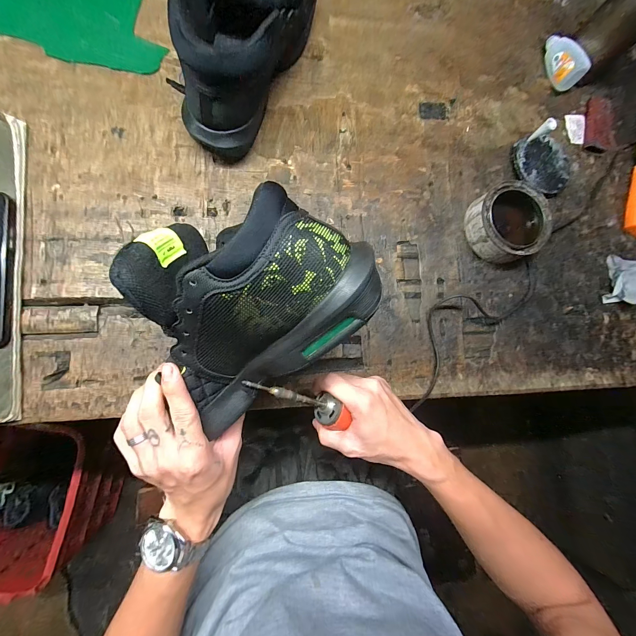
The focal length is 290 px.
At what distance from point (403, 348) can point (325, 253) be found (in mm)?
238

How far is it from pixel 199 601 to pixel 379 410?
300mm

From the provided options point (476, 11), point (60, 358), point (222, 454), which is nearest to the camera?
point (222, 454)

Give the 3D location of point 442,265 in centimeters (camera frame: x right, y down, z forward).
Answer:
(18.0, -7.6, 42.0)

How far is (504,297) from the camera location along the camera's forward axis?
0.43 metres

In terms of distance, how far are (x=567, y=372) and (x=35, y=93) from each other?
32.01 inches

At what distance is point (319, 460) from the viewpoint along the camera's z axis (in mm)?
425

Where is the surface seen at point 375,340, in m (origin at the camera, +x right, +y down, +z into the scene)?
(0.078, 0.031, 0.396)

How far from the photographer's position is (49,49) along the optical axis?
36.6 cm

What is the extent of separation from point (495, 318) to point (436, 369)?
120mm

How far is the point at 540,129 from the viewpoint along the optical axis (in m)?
0.41

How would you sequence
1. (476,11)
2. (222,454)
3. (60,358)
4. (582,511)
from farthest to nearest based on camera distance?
(582,511)
(476,11)
(60,358)
(222,454)

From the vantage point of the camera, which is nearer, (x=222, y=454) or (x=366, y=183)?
(x=222, y=454)

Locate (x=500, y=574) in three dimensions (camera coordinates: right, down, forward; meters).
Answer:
(0.194, 0.274, 0.309)

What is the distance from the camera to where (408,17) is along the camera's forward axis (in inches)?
17.74

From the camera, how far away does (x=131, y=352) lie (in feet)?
1.14

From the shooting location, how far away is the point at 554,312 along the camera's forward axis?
0.44m

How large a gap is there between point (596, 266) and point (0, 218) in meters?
0.80

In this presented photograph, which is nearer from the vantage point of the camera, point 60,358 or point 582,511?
point 60,358

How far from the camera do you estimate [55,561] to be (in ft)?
2.09

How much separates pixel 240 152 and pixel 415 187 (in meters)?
0.25

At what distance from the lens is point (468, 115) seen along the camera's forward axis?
1.468 ft

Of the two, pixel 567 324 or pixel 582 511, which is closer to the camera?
pixel 567 324
